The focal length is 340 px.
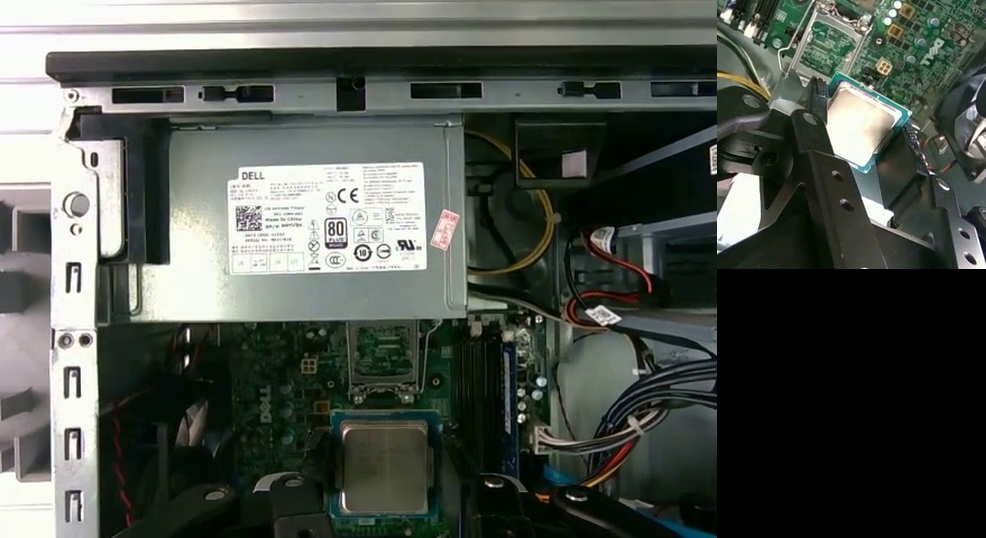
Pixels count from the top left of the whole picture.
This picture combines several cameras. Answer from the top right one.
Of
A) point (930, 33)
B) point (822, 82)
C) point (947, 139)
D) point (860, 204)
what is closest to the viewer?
point (860, 204)

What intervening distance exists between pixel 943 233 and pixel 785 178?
0.05m

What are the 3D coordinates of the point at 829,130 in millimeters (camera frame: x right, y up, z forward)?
(-10, 2, 149)

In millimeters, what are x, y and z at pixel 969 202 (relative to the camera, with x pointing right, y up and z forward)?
(81, -47, 236)

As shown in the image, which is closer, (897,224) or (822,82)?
(897,224)

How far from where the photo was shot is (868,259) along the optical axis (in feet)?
0.22

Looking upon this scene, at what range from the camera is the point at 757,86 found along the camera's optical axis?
29.5 cm

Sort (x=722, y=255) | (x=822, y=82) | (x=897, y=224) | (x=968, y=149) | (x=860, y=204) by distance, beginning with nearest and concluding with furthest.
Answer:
(x=722, y=255) < (x=860, y=204) < (x=897, y=224) < (x=822, y=82) < (x=968, y=149)

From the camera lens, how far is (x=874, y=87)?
319mm

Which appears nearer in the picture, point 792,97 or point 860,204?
point 860,204

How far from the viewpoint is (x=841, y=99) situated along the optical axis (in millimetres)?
143

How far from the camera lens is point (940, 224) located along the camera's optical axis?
0.324 ft

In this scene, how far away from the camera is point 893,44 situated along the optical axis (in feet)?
0.99

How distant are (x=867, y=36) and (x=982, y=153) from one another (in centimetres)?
14.4

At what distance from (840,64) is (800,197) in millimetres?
233

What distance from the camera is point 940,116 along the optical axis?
0.26 metres

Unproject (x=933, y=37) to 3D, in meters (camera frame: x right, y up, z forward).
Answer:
(0.070, 0.084, 0.299)

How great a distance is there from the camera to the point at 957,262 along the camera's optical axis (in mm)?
83

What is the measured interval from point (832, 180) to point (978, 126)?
0.567 ft

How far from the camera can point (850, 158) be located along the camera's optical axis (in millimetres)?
157

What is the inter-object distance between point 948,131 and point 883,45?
99 mm

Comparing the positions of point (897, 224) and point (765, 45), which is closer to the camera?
point (897, 224)

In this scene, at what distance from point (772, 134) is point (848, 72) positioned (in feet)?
0.70
